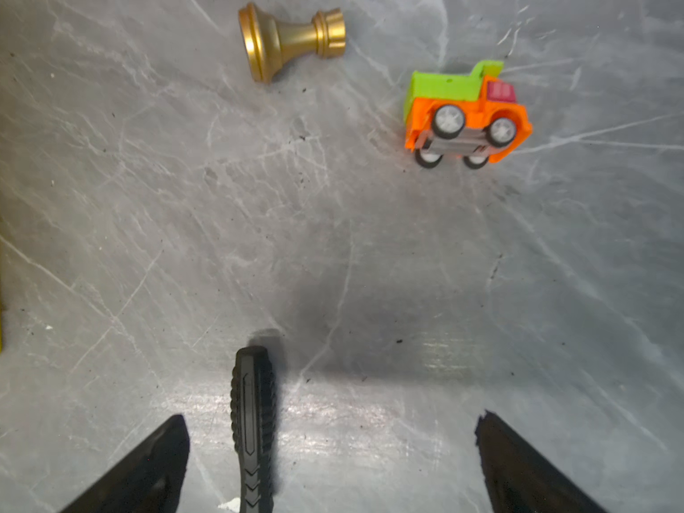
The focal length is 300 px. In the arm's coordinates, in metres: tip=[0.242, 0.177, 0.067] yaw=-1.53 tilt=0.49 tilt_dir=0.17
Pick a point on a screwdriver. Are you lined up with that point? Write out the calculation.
Screwdriver: at (252, 386)
Where the gripper would land: (338, 369)
Offset right in the picture ≈ -0.039 m
Offset up in the picture ≈ -0.003 m
Picture right, in the arm's axes = (cos(yaw), sin(yaw)) = (cos(-1.53), sin(-1.53)) = (0.041, -0.999)
Picture up, in the arm's axes = (-sin(yaw), cos(yaw)) = (0.999, 0.041)
Move = offset right · picture right + offset up · picture up = -0.039 · (0.041, -0.999) + (-0.003) · (0.999, 0.041) = (-0.005, 0.039) m
New position = tip + move = (0.242, 0.177) + (-0.005, 0.039) = (0.237, 0.216) m
Length of the move = √((-0.005)² + 0.039²) = 0.039 m
Lined up (within 0.02 m)? 0.039 ≥ 0.02, so no
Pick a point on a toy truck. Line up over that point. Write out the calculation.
Toy truck: at (466, 117)
Where the gripper would land: (338, 369)
Offset right in the picture ≈ 0.053 m
Offset up in the picture ≈ 0.105 m
Picture right, in the arm's axes = (cos(yaw), sin(yaw)) = (cos(-1.53), sin(-1.53)) = (0.041, -0.999)
Picture up, in the arm's axes = (-sin(yaw), cos(yaw)) = (0.999, 0.041)
Move = offset right · picture right + offset up · picture up = 0.053 · (0.041, -0.999) + 0.105 · (0.999, 0.041) = (0.107, -0.049) m
New position = tip + move = (0.242, 0.177) + (0.107, -0.049) = (0.349, 0.128) m
Length of the move = √(0.107² + (-0.049)²) = 0.118 m
Lined up before the move (within 0.02 m)? 0.118 ≥ 0.02, so no
